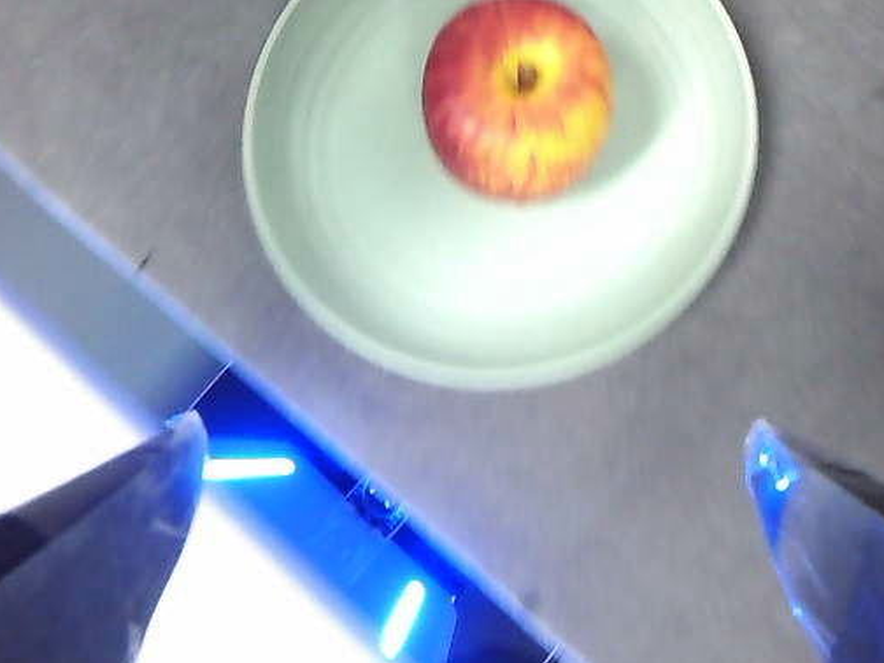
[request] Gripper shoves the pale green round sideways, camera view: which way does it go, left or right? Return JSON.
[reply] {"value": "left"}
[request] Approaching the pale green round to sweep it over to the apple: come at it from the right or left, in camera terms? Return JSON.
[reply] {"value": "left"}
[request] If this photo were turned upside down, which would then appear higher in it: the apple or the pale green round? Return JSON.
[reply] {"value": "the pale green round"}
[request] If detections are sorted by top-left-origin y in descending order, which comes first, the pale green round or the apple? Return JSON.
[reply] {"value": "the pale green round"}
